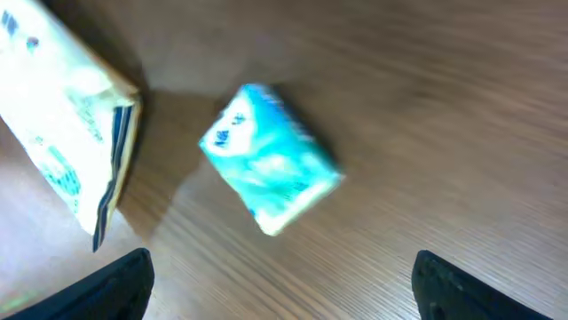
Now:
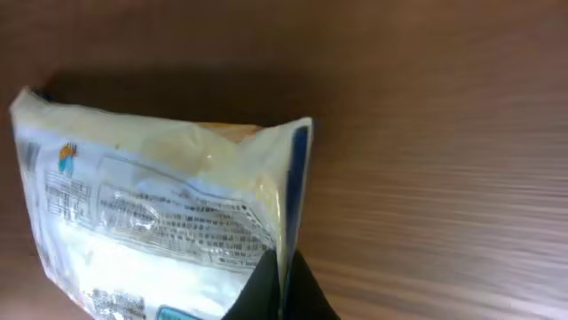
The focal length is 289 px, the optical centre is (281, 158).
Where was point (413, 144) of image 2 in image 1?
[353, 219]
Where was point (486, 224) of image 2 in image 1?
[372, 284]
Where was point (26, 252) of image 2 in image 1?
hidden
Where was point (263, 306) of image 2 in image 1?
on the gripper
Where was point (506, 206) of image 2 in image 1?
[387, 279]
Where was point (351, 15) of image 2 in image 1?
[353, 126]
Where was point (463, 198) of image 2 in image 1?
[366, 263]
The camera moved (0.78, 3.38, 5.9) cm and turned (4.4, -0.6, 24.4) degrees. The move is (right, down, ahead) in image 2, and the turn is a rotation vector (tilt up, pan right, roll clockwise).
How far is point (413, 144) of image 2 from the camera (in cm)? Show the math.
In image 1: (353, 219)
Lens distortion: small
Without the rotation = (353, 219) rotated by (-4.4, 0.6, -24.4) degrees = (381, 205)
Shift in y = 205 - 144 = 61 px
Pixels from centre = 205 - 158 = 47 px
Depth = (focal length * move down - pixels from centre * move ahead) / shift = (289 * 3.38 - 47 * 5.9) / 61 = (976.82 - 277.3) / 61 = 699.52 / 61 = 11.5 cm
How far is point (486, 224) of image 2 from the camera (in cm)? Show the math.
In image 1: (372, 284)
Lens distortion: small
Without the rotation = (372, 284) rotated by (-4.4, 0.6, -24.4) degrees = (428, 259)
Shift in x = 428 - 486 = -58 px
Pixels from centre = 428 - 281 = 147 px
Depth = (focal length * move right - pixels from centre * move ahead) / shift = (289 * 0.78 - 147 * 5.9) / (-58) = (225.42 - 867.3) / (-58) = -641.88 / (-58) = 11.1 cm
